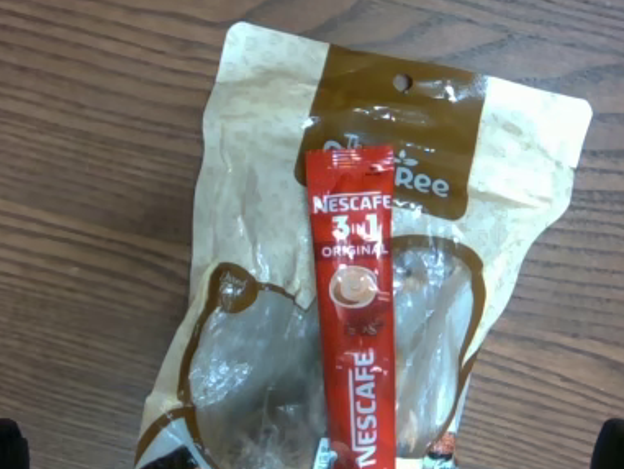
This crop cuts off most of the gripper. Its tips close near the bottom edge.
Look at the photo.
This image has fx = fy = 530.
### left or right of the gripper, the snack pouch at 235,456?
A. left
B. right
A

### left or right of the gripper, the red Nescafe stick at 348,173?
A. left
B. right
B

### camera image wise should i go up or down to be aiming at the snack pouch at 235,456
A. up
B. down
B

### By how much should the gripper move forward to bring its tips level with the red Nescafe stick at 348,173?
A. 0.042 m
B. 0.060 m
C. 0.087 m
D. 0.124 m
D

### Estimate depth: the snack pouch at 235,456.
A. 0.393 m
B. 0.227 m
B

